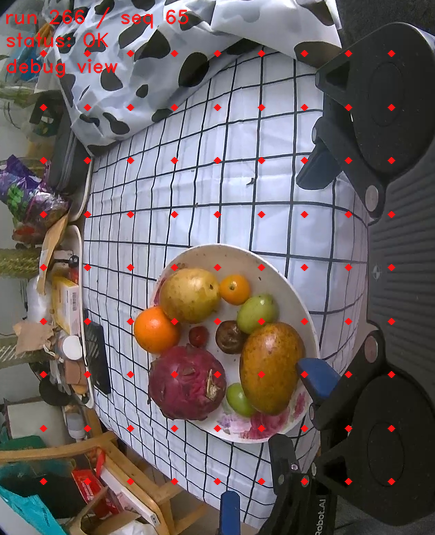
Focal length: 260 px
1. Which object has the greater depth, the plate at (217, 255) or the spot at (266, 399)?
plate at (217, 255)
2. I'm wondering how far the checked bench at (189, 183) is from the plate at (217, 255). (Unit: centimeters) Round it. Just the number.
11
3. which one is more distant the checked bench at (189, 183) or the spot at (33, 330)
spot at (33, 330)
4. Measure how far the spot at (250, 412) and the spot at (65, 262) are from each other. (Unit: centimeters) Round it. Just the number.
49
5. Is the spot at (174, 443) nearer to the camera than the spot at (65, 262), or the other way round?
spot at (174, 443)
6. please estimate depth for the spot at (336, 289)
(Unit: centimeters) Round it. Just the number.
20
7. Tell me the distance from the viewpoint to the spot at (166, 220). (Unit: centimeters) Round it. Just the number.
32
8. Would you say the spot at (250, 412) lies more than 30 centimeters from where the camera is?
no
